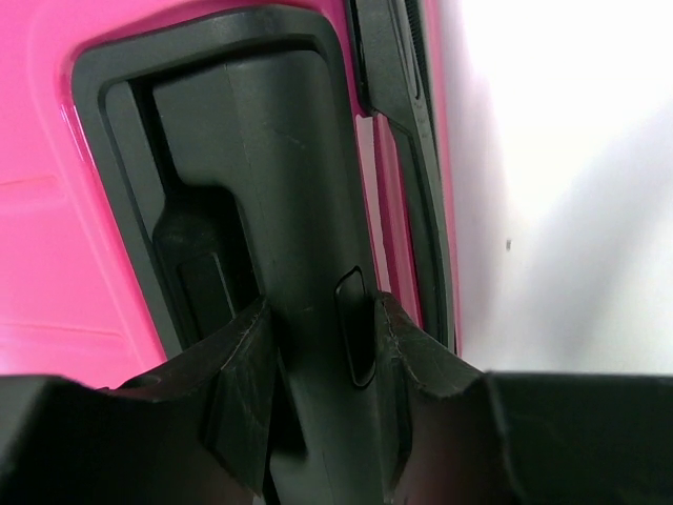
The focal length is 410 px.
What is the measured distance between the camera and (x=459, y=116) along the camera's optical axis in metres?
0.28

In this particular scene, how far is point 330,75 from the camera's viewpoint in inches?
4.66

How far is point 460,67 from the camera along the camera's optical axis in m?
0.27

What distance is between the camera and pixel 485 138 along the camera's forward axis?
28.2cm

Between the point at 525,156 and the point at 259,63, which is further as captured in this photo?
the point at 525,156

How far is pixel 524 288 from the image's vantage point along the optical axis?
30.9cm

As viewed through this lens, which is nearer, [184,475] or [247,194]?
[184,475]

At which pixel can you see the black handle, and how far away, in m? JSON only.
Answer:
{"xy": [294, 189], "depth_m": 0.119}

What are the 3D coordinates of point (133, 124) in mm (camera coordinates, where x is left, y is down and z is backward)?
(63, -41, -125)

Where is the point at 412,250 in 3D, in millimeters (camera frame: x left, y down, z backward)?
(-30, -3, -167)

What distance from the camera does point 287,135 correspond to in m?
0.12

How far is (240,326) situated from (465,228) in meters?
0.24

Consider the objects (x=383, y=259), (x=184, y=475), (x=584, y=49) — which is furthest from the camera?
(x=584, y=49)

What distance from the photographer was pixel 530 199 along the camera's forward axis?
0.28 meters

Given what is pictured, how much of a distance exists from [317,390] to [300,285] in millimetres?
35

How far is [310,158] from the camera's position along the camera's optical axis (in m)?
0.12

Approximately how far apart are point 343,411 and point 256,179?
78 millimetres

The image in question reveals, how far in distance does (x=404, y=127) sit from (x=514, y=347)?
0.25m
